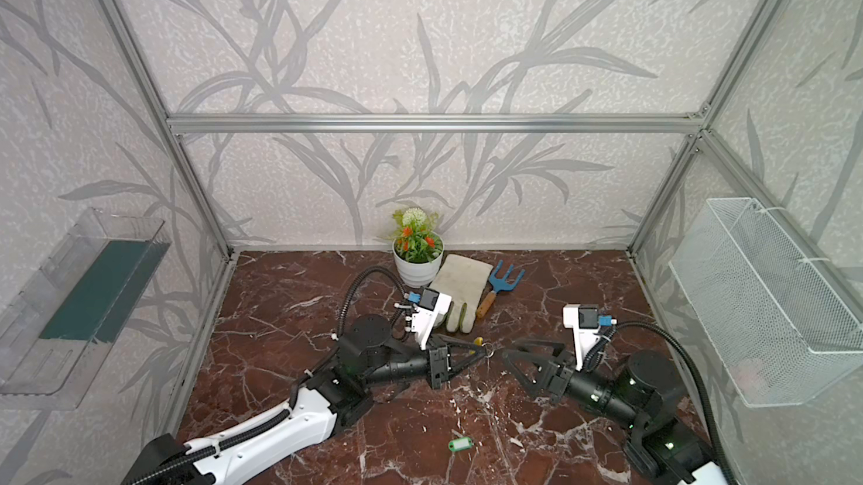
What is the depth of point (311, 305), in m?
1.117
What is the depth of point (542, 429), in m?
0.906
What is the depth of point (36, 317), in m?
0.654
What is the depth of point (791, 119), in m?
0.781
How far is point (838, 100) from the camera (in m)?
0.696
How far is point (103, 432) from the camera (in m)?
0.797
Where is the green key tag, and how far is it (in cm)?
(457, 444), 87.9 cm
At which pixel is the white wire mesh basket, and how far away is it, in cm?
(769, 340), 79.7 cm
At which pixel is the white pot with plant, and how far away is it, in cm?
(418, 246), 102.8 cm
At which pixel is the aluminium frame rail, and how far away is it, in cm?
(177, 121), 95.9 cm
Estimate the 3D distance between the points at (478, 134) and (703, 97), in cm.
49.3
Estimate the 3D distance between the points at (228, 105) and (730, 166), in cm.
107.6
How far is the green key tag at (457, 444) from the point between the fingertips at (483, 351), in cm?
29.1
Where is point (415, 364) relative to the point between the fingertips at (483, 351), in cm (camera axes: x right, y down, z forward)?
-10.9, 1.2, -4.6
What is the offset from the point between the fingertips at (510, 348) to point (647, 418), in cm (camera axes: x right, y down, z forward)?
14.0, 6.7, -14.1
